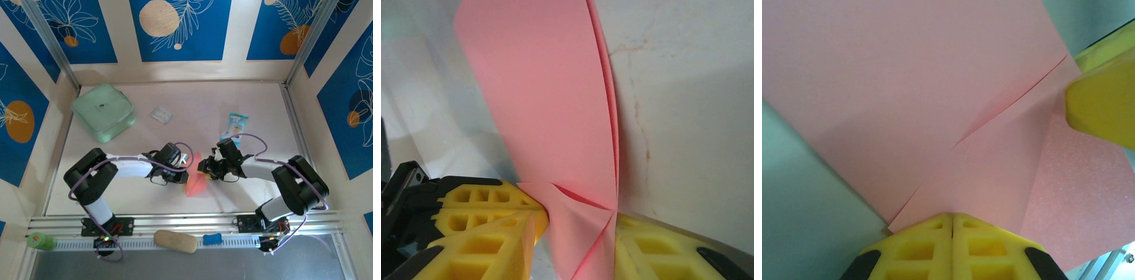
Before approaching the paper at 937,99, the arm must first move 0.2 in left and 2.0 in up.
